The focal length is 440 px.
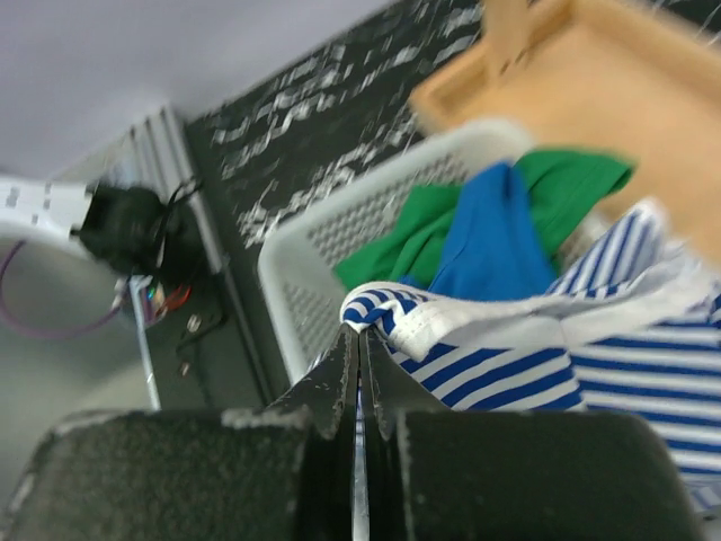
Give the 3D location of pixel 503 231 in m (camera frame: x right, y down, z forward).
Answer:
(0.105, -0.033, 0.334)

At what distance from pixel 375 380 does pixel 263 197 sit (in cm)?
51.7

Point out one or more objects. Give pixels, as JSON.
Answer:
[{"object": "striped cloth", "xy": [586, 349]}]

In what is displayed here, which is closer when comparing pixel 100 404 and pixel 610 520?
pixel 610 520

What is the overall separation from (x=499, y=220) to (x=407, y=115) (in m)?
0.28

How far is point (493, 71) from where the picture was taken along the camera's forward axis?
504 millimetres

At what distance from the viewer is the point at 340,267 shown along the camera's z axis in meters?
0.43

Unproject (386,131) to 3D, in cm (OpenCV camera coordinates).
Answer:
(2.8, -18.2, 55.7)

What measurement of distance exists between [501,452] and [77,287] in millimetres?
717

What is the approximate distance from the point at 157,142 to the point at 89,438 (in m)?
0.75

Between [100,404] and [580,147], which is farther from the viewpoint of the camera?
[100,404]

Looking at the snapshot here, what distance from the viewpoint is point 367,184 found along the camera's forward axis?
0.40 m

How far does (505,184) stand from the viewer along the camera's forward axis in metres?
0.35

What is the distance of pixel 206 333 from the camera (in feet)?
1.70

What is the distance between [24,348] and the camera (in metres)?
0.60

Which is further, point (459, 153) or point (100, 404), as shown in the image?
point (100, 404)

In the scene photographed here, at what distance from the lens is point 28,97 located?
622 mm

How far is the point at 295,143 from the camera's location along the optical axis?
23.50 inches
